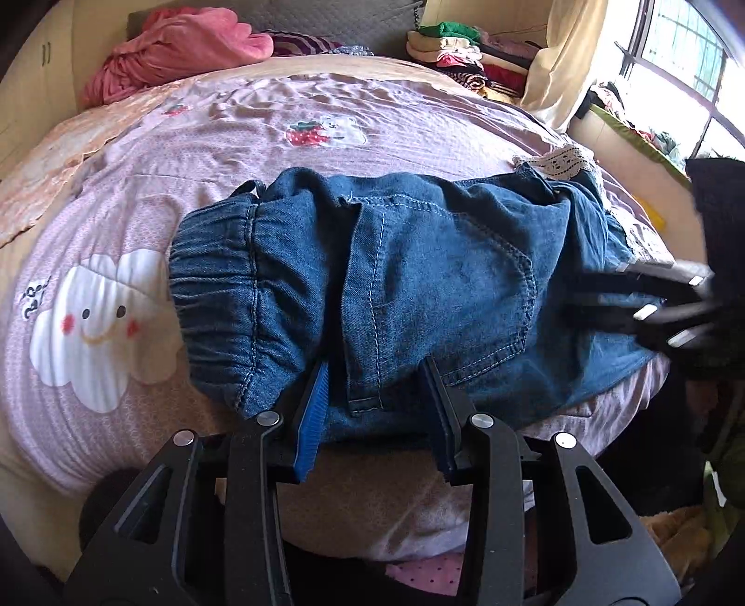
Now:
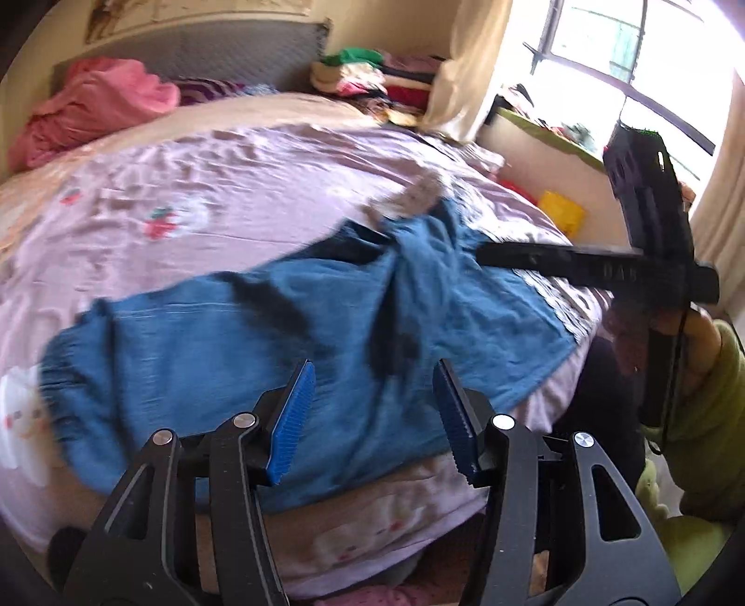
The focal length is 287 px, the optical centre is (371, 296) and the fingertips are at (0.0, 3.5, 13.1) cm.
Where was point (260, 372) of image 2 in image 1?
[485, 285]
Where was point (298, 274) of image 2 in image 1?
[504, 196]
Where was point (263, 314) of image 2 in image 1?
[482, 229]
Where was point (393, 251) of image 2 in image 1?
[568, 200]
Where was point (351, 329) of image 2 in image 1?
[554, 256]
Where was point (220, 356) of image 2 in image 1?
[447, 263]
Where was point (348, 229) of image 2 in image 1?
[531, 171]
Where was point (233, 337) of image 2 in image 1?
[456, 246]
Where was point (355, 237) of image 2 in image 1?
[538, 179]
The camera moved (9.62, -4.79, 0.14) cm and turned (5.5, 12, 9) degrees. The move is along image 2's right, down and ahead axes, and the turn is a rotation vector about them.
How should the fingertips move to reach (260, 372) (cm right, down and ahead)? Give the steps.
Same point in image 1: (485, 285)
Lens distortion: too large to triangulate
Depth by eye ≈ 16.5 cm
Right of the camera ≈ -6.9 cm
Down from the camera ≈ 4.7 cm
Offset = (right, down, depth) − fingertips = (-6.9, 4.7, 16.5) − (0.0, 3.5, 13.1) = (-6.9, 1.2, 3.4) cm
Between the fingers? no
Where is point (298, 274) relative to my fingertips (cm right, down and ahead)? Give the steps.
Same point in image 1: (504, 196)
Lens distortion: too large to triangulate
Depth by eye ≈ 19.5 cm
Right of the camera ≈ -5.1 cm
Down from the camera ≈ -1.6 cm
Offset = (right, down, depth) − fingertips = (-5.1, -1.6, 19.5) − (0.0, 3.5, 13.1) = (-5.1, -5.1, 6.4) cm
Between the fingers? no
